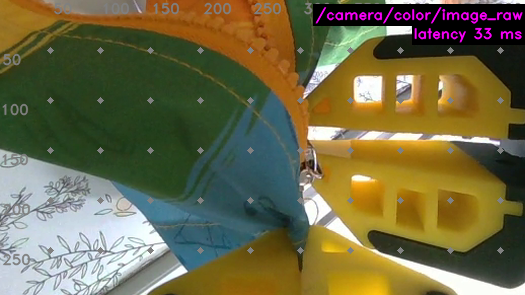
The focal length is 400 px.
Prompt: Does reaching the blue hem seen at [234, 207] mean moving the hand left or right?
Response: I'm going with left.

